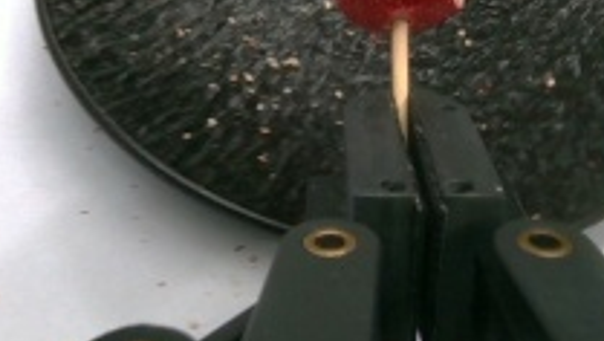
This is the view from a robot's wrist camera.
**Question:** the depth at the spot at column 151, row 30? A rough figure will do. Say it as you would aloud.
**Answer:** seven inches

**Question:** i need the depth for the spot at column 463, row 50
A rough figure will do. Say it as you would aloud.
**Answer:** eight inches

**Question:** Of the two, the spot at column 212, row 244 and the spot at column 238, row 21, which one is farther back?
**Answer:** the spot at column 238, row 21

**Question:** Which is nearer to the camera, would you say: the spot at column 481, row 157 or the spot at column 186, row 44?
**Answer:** the spot at column 481, row 157

